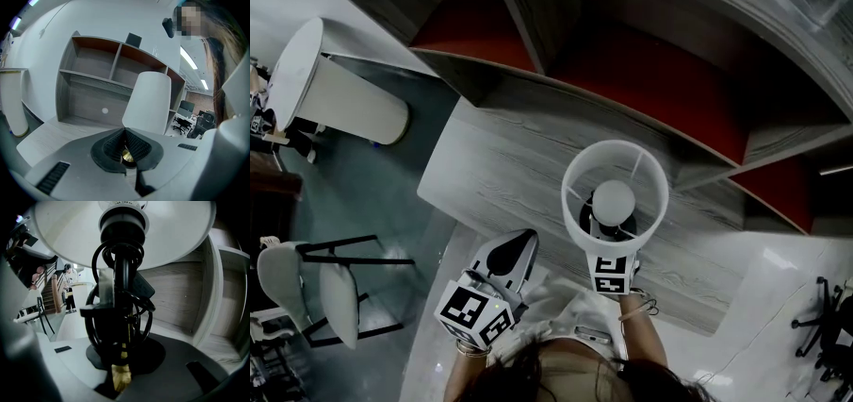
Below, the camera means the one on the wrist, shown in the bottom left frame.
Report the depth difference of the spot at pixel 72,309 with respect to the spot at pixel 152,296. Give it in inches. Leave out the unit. 49.4
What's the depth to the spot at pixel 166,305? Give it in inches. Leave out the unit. 9.8
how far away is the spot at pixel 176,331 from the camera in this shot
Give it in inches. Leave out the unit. 7.2
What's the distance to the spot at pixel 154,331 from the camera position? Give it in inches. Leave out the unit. 8.0
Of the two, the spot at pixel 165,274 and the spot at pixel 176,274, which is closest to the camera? spot at pixel 176,274
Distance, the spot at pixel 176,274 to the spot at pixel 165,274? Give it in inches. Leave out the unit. 1.8
